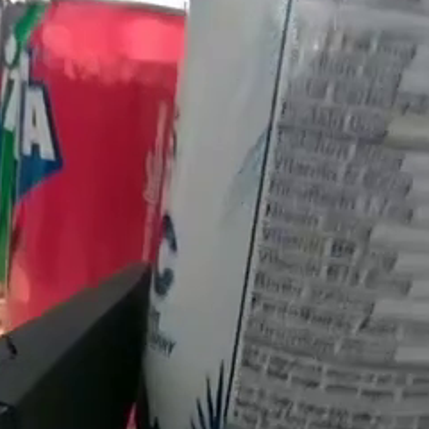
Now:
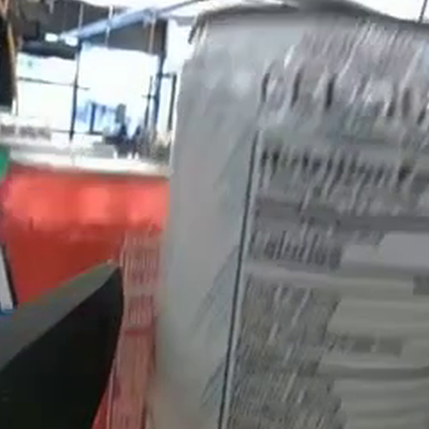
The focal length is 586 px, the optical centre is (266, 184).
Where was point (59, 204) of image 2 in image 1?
[104, 39]
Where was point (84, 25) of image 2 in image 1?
out of view
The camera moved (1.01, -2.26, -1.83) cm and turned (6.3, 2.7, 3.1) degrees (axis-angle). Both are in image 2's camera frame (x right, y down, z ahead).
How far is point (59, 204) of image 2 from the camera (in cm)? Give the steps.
In image 1: (104, 39)
Lens distortion: small
Without the rotation = (104, 39) rotated by (-6.3, -2.7, -3.1) degrees = (72, 114)
Parallax in y = 114 − 204 = -90 px
Pixels from centre = 114 − 184 = -70 px
Depth = (focal length × move down − pixels from centre × move ahead) ÷ parallax = (586 × (-2.26) − (-70) × (-1.83)) ÷ (-90) = (-1324.36 − 128.1) ÷ (-90) = -1452.46 ÷ (-90) = 16.1 cm
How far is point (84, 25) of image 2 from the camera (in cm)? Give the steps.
In image 1: out of view, so can't triangulate
Depth ≈ 469.2 cm
